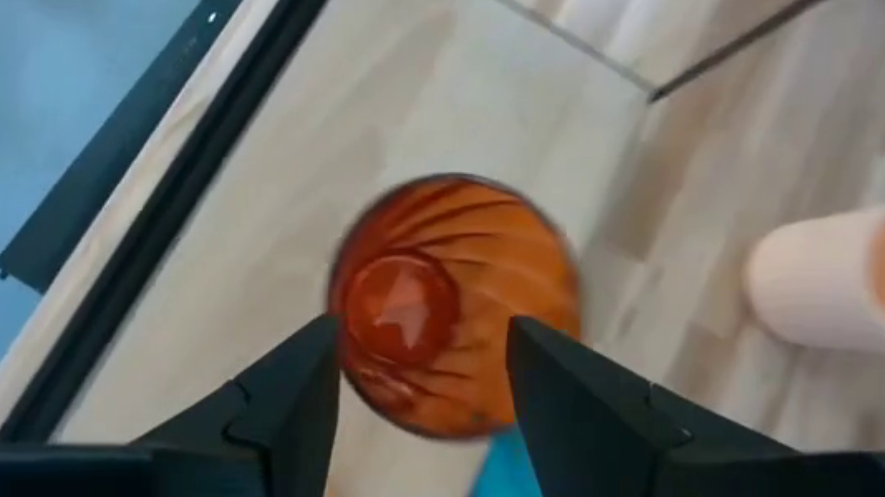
**The cup at <829, 269> — how far ahead of the fingertips along the approach axis?
[A] 28.1 centimetres [B] 18.4 centimetres**
B

**Estimate the left/right move needed to align the gripper with the cup at <829, 269>.
[A] right by 24.2 centimetres [B] left by 24.2 centimetres**
A

